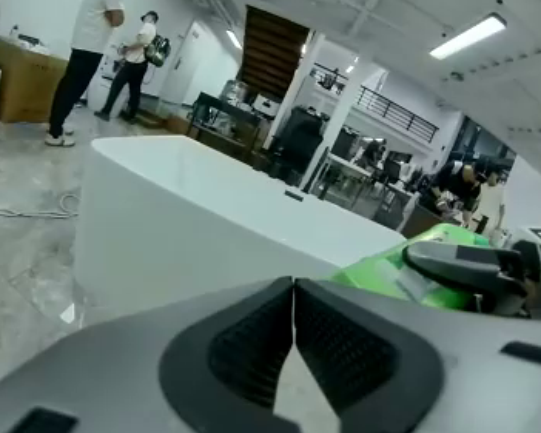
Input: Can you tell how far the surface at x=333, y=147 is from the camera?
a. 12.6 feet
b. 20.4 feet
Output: a
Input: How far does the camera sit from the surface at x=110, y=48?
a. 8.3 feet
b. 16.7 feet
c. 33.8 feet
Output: a
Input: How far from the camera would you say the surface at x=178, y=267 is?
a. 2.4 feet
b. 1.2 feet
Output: a
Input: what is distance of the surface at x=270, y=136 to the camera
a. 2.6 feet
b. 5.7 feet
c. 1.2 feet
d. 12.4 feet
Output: d
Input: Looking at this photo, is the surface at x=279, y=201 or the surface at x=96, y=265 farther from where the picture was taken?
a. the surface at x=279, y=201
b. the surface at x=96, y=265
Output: a
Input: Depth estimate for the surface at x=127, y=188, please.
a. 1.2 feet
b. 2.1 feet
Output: b
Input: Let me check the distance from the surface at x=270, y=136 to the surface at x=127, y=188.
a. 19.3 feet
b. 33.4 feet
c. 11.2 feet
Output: c
